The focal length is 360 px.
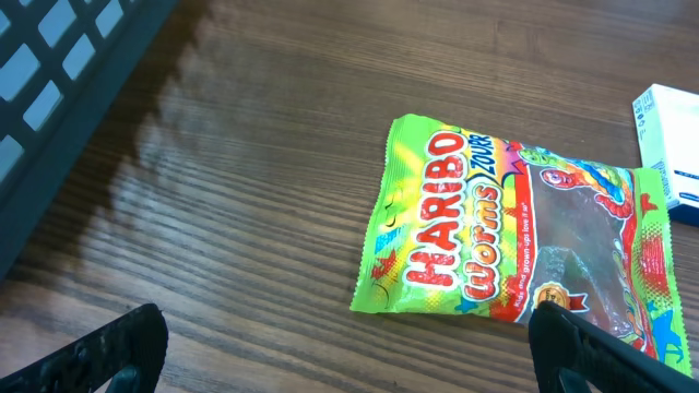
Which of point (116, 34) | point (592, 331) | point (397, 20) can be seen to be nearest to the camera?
point (592, 331)

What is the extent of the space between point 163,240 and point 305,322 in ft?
0.311

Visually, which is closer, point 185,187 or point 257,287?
point 257,287

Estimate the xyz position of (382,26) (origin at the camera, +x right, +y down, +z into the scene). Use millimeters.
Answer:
(28, -150, 309)

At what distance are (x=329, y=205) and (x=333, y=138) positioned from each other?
0.173 feet

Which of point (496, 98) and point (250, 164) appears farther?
point (496, 98)

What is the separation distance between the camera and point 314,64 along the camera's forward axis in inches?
11.03

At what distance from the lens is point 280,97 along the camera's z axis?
0.261 m

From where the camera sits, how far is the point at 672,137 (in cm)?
24.5

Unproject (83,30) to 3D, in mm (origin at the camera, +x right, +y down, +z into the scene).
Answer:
(-146, -92, 192)

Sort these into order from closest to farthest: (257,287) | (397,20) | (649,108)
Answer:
(257,287)
(649,108)
(397,20)

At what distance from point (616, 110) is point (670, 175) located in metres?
0.080

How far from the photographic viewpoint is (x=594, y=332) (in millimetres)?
76

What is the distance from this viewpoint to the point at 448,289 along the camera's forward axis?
17.3 centimetres

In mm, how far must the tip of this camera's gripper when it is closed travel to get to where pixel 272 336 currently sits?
107

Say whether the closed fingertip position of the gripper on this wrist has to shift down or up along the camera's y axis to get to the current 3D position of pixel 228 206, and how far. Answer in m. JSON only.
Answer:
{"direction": "up", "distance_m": 0.028}

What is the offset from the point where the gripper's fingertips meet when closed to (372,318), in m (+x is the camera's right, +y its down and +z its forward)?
(0.013, 0.033, 0.099)

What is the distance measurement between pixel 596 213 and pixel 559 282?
5.3 centimetres

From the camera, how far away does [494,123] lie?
0.268 m

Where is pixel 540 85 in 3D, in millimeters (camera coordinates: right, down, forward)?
(157, -93, 292)

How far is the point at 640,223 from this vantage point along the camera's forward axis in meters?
0.214

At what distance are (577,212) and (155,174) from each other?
0.251 m

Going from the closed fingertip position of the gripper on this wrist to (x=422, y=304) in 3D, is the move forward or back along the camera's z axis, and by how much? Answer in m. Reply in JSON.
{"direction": "forward", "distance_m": 0.079}

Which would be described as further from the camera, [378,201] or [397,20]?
[397,20]

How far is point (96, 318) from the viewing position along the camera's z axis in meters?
0.182

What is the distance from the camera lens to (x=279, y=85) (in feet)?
0.874

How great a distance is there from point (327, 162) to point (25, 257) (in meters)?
0.178
